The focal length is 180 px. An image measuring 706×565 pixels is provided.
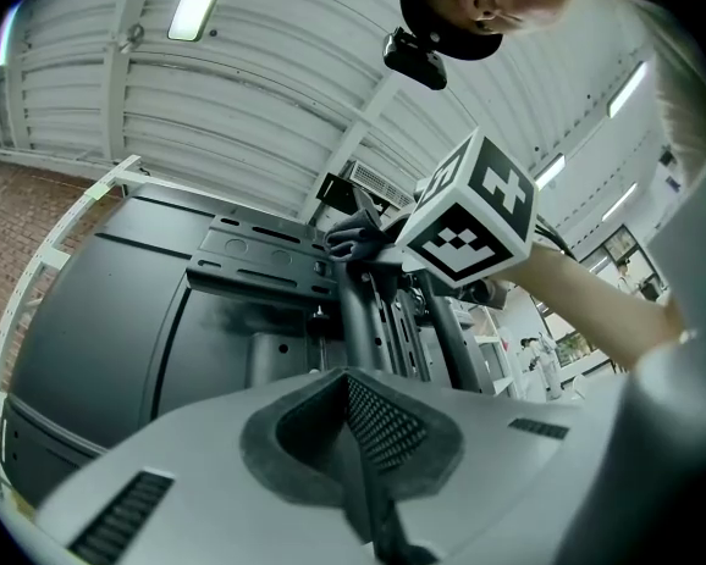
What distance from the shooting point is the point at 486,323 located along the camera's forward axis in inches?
70.23

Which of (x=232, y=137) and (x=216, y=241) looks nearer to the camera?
(x=216, y=241)

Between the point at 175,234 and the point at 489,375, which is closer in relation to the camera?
the point at 175,234

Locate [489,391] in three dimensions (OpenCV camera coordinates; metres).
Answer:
(0.456, 0.362, 0.491)

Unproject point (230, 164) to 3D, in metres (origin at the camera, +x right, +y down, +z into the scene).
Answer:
(-1.091, -1.067, 1.265)

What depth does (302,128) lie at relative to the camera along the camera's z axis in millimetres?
1171

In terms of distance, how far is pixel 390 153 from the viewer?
1.426m

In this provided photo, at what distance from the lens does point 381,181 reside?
142.5cm

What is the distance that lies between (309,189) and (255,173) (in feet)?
1.745

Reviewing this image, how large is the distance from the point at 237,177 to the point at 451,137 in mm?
2028

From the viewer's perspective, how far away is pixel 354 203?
0.627m

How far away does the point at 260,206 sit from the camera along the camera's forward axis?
5.556 feet

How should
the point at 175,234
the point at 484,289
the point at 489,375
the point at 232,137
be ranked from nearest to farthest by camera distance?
the point at 484,289
the point at 175,234
the point at 489,375
the point at 232,137

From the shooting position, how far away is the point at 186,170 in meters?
1.170

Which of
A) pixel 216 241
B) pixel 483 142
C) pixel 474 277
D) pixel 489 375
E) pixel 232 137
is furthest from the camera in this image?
pixel 232 137

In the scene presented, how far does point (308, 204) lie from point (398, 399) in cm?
174.8

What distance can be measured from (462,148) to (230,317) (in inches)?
13.06

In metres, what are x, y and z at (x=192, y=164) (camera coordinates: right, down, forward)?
(-1.465, -1.092, 1.148)

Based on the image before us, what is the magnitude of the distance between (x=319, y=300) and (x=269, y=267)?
0.276ft

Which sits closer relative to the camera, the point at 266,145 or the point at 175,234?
the point at 175,234

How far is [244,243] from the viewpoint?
23.8cm

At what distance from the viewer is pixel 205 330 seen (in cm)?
21.2

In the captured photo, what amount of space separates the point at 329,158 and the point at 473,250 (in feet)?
5.538
